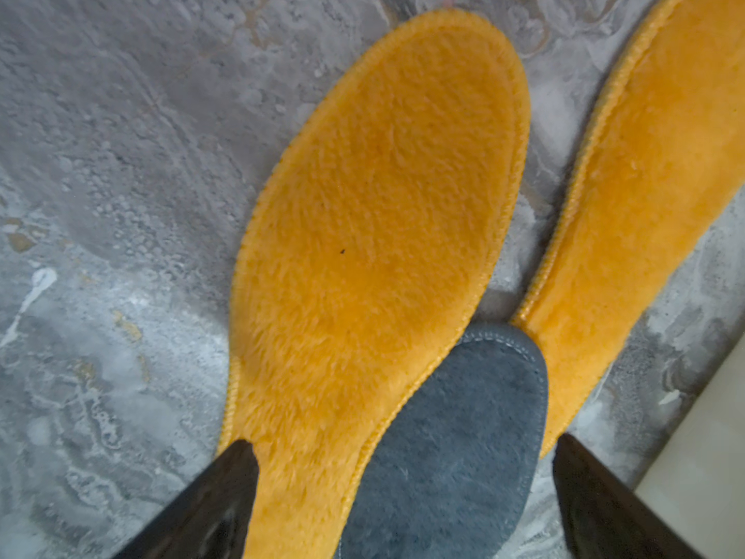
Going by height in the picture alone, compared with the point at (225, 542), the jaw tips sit higher.
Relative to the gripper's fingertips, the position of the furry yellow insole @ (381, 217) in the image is higher.
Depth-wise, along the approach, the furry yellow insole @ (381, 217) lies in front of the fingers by 4.0cm.
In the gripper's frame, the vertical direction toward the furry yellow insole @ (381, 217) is up.
